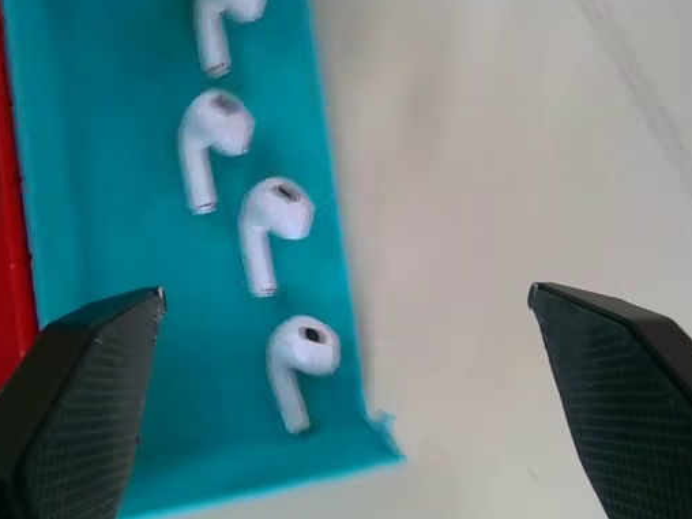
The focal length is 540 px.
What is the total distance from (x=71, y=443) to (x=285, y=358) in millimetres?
117

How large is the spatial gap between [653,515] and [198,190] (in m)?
0.151

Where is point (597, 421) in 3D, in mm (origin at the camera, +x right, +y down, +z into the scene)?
(38, 24, 82)

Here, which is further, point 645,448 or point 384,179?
point 384,179

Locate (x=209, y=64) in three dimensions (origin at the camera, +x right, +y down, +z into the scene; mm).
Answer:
(-48, -69, 187)

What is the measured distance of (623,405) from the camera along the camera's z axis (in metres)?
0.076

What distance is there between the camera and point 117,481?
0.077 metres

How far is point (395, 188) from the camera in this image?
0.201 meters

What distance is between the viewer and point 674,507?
0.066 meters

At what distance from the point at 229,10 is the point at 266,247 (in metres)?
0.086

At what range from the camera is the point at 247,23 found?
0.195 meters

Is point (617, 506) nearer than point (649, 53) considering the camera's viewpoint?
Yes

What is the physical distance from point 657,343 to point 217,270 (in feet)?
0.470

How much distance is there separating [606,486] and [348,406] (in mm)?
112

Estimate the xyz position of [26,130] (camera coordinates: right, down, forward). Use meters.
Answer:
(-0.090, -0.037, 0.147)

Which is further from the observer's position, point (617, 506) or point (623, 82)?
point (623, 82)

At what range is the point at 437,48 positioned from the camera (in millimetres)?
214

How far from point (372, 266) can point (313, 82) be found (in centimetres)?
7.2

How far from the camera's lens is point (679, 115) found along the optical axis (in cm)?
23.4

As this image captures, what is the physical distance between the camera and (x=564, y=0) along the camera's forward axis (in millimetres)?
230

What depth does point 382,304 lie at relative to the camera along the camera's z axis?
0.193m
